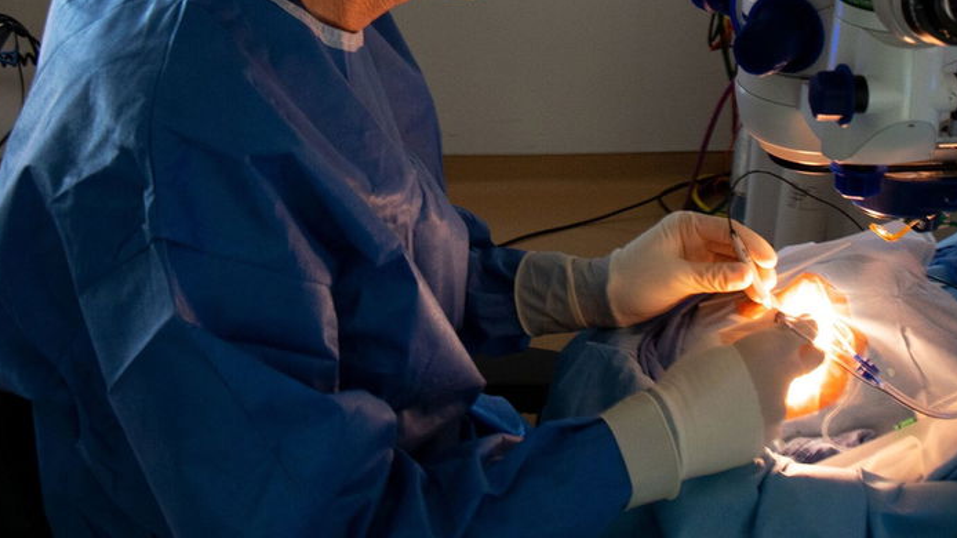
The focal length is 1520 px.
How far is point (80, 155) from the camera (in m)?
0.964
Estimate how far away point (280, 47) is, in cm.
106.3
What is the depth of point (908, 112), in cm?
91.7
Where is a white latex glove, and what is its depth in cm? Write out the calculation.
Pixel: (708, 411)
Endpoints: (625, 468), (807, 342)
Span in the image = √((807 − 625)² + (468 − 342)²) = 221 px
Physical span ≈ 15.3 cm
Depth = focal length × physical span ÷ span in the image = 1520 × 15.3 ÷ 221 = 105.2 cm
